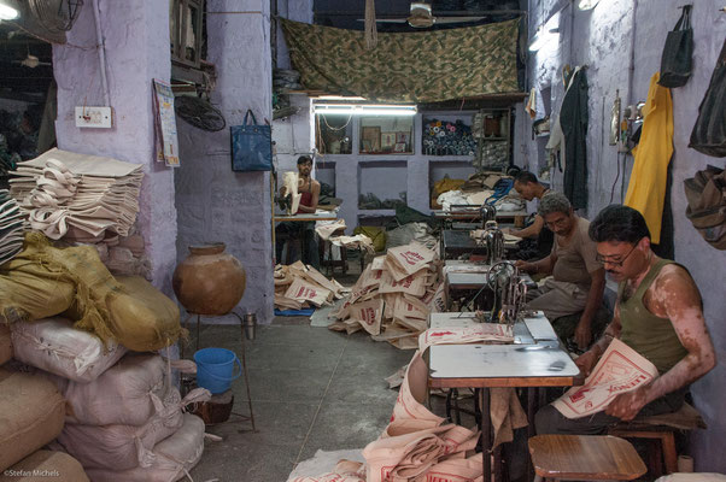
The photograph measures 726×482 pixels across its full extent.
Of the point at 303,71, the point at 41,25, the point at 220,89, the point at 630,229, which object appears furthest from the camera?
the point at 303,71

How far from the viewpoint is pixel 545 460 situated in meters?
2.35

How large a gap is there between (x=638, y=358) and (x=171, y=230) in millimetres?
3160

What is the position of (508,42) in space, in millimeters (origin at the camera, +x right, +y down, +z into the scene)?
(2462, -3361, 10383)

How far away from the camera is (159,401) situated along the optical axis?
11.3 ft

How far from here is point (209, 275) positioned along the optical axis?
13.2 feet

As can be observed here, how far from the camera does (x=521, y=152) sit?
35.6ft

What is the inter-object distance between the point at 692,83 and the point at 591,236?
1.39 m

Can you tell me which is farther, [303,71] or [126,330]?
[303,71]

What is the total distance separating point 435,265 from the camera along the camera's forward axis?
6680mm

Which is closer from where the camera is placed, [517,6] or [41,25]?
[41,25]

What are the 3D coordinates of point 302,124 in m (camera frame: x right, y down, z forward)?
(-1.07, -2.05, 10.81)

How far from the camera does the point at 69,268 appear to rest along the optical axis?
3156 millimetres

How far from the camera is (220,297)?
13.4ft

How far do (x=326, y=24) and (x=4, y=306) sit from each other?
1082 centimetres

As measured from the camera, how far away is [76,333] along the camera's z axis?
312cm

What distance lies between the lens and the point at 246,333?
6.43m

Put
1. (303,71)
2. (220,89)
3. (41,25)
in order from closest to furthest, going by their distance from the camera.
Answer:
(41,25) < (220,89) < (303,71)

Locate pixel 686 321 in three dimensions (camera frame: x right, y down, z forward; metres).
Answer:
(1.39, 0.35, 2.64)

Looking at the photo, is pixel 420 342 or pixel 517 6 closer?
pixel 420 342

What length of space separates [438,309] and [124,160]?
3169mm

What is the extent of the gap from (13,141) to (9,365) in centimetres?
601

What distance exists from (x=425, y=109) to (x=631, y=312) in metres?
9.91
